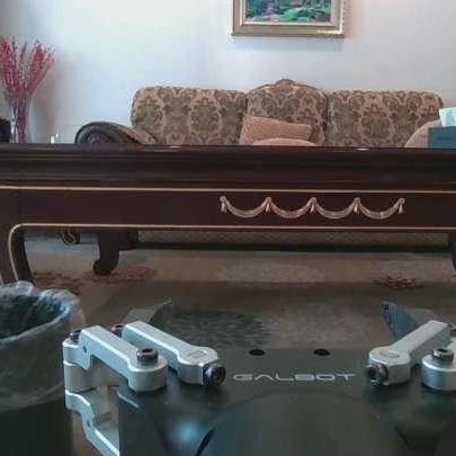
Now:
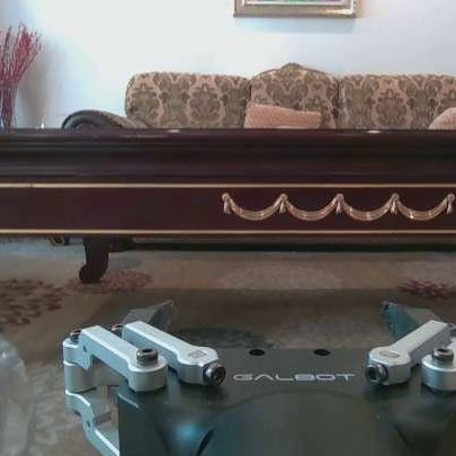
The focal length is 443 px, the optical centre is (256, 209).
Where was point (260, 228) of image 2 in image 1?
[250, 223]
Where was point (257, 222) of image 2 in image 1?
[247, 219]
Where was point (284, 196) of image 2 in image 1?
[269, 199]
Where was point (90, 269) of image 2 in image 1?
[102, 264]
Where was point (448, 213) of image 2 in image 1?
[402, 213]
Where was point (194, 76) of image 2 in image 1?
[195, 90]
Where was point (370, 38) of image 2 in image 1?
[358, 56]
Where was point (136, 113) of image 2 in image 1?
[141, 123]
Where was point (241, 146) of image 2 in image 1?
[235, 159]
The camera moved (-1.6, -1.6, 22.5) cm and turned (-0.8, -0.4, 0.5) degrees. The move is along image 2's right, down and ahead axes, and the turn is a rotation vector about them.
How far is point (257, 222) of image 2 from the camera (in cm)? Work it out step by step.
In image 1: (247, 219)
Lens distortion: small
Corrected for the turn = (247, 219) rotated by (0.8, 0.4, -0.5) degrees = (250, 213)
Parallax in y = 213 - 222 = -9 px, too small to triangulate
Depth by eye ~ 87.5 cm
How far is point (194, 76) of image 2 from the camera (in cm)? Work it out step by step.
In image 1: (195, 90)
Lens distortion: small
Corrected for the turn = (195, 90) rotated by (0.8, 0.4, -0.5) degrees = (197, 84)
Parallax in y = 84 - 76 = 8 px, too small to triangulate
Depth by eye ~ 268.8 cm
